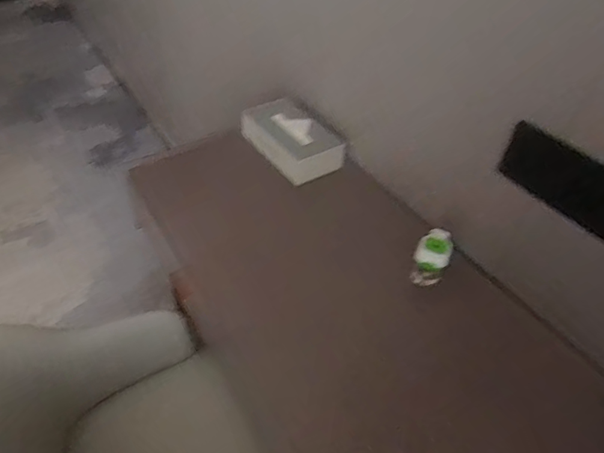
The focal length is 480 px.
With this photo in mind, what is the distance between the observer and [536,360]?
74.9cm

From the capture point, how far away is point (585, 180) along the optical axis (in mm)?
704

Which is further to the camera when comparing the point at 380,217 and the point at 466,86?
the point at 380,217

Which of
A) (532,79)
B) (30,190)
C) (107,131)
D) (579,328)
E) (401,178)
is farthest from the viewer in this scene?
(107,131)

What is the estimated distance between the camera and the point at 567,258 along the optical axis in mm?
728

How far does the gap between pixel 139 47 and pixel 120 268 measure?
4.291 feet

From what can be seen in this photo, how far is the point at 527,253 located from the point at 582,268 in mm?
93

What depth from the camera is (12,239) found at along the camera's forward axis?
177.2 centimetres

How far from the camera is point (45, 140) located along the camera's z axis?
2.161m

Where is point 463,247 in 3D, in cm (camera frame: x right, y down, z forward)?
(30.1, 3.9, 92.4)

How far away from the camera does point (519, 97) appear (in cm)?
68.6

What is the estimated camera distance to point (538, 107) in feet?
2.158

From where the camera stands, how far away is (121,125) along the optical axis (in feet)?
7.801

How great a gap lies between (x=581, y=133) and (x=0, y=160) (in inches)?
82.75

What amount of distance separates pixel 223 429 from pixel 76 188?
140.3cm

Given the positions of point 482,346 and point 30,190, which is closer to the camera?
point 482,346

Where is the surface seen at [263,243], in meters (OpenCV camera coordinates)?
(-0.073, 0.031, 0.889)

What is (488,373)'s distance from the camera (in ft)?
2.572

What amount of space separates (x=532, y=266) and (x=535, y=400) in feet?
0.674

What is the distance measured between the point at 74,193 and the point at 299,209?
1396 millimetres

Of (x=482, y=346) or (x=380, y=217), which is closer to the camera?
(x=482, y=346)

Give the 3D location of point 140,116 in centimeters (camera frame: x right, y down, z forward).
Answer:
(-82.6, -56.2, 237.8)

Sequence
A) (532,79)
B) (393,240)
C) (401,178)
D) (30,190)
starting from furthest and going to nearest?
(30,190) > (401,178) > (393,240) > (532,79)
